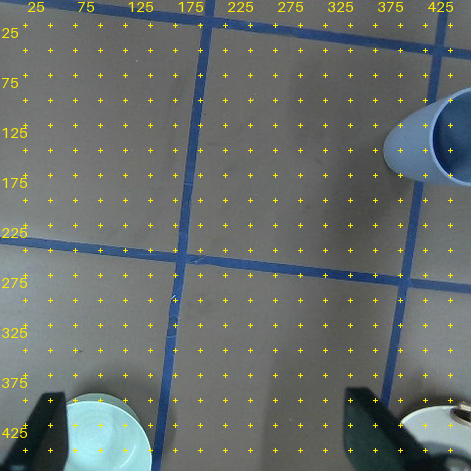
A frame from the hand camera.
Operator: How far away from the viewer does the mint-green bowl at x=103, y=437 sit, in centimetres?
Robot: Around 48.9cm
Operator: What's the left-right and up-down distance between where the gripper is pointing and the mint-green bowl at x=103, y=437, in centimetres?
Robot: 8.3cm left and 19.4cm down
